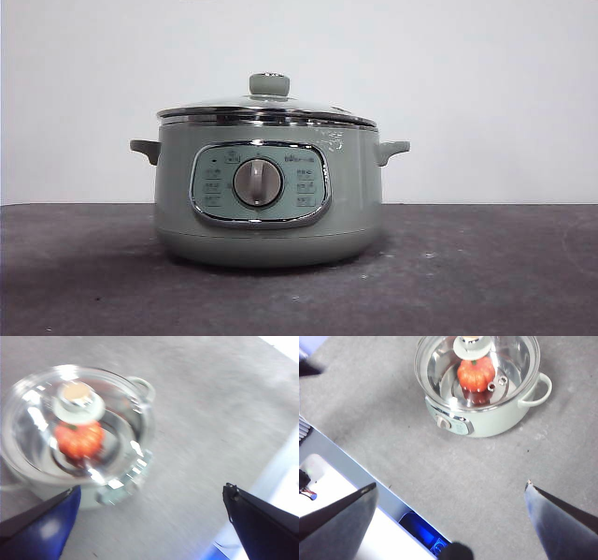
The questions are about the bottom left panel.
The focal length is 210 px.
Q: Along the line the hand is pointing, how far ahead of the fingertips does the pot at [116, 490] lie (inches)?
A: 7.3 in in the pointing direction.
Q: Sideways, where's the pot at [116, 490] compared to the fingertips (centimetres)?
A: It's 5.9 cm to the left.
